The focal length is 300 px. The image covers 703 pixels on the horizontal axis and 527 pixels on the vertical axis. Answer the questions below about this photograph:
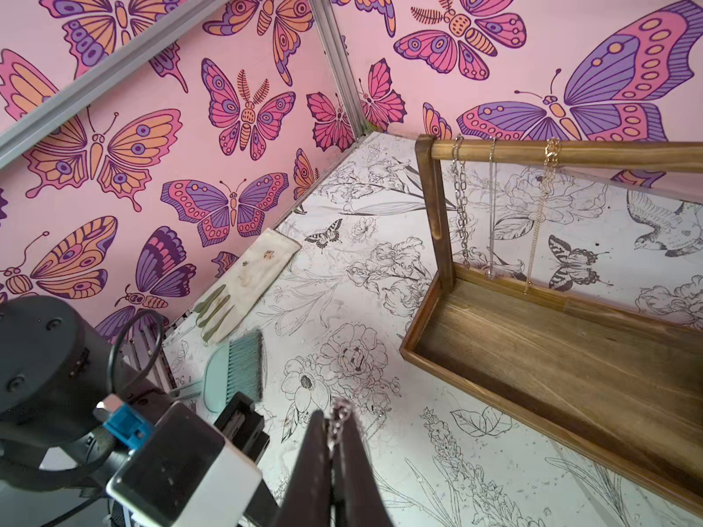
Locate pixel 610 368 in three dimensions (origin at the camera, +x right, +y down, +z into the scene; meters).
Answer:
(0.288, 0.109, 0.356)

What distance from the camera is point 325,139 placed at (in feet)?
2.61

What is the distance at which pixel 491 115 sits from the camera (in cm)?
57.2

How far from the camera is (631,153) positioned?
211 mm

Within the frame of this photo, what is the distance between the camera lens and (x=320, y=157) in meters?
0.81

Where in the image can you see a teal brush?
(244,369)

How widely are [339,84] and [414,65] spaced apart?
0.715 ft

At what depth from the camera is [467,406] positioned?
0.38 metres

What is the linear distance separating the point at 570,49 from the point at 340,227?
43.4 cm

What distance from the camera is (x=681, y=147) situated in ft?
0.65

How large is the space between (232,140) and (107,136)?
0.737 feet

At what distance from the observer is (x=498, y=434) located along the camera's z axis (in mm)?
355

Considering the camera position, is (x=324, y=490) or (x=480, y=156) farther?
(x=480, y=156)

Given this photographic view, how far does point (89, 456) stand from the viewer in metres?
0.16

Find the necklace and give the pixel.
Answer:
(340, 406)

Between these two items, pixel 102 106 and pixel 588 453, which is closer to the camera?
pixel 588 453

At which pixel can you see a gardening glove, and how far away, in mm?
(244, 282), 618 mm

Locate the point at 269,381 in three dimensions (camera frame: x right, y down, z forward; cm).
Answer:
(-13.7, 18.1, 48.4)

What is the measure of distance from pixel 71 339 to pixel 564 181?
0.63m

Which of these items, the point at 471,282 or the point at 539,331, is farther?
the point at 471,282
